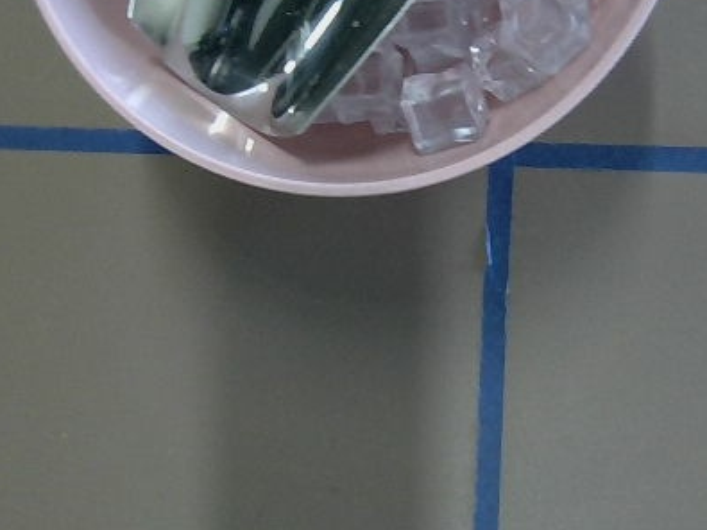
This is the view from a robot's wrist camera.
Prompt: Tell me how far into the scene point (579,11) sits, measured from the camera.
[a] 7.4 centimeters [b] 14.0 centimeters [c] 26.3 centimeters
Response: c

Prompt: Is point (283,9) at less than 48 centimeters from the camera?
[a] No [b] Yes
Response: b

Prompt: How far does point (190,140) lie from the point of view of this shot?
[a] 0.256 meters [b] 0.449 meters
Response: a

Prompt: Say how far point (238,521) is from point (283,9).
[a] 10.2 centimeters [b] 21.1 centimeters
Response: b

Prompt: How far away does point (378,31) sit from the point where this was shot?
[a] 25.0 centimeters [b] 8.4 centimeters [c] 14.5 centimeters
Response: a

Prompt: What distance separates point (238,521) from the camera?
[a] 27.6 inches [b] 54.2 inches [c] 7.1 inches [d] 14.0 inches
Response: d

